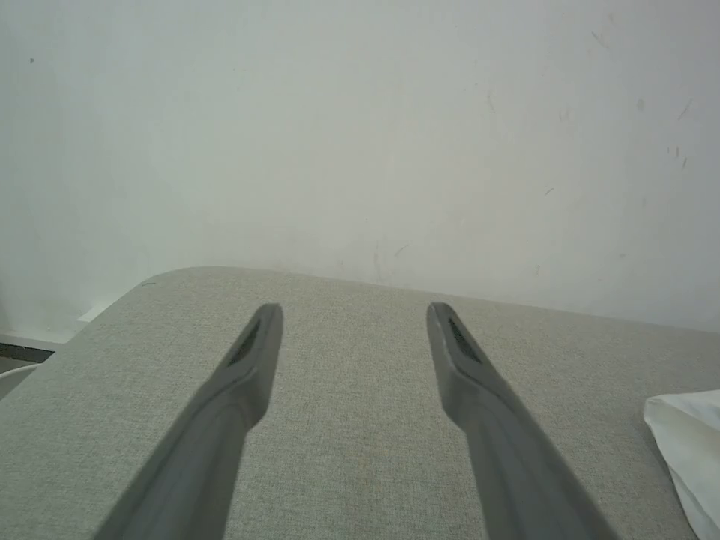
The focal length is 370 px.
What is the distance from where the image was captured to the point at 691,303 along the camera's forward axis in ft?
1.997

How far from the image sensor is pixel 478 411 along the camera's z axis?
71 mm

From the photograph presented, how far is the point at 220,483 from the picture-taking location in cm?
6.6

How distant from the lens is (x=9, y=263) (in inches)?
26.56

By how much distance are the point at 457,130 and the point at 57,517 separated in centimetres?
54.1

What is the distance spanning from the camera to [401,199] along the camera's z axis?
1.846 feet

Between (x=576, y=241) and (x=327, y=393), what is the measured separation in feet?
1.589

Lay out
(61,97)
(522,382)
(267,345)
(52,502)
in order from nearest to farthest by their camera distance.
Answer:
(267,345), (52,502), (522,382), (61,97)

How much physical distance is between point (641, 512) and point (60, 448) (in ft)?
1.191

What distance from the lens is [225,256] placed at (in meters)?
0.632

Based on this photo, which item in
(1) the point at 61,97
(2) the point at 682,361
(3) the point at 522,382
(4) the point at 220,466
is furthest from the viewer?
(1) the point at 61,97

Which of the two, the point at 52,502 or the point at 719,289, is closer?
the point at 52,502

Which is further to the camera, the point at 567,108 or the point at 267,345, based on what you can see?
the point at 567,108

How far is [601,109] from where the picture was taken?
18.92 inches

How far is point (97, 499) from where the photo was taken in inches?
8.12

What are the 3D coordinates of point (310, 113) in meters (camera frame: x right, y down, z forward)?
(-0.070, -0.218, 0.515)

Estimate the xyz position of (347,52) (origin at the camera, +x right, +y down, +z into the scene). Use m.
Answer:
(-0.017, -0.284, 0.475)

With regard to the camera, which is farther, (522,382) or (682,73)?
(682,73)

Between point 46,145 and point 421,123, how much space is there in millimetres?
575

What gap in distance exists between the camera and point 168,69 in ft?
1.641

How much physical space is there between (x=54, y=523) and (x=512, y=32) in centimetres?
61.3

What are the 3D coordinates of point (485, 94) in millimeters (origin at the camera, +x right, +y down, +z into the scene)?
(166, -233, 485)

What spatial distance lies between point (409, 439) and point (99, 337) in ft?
0.963
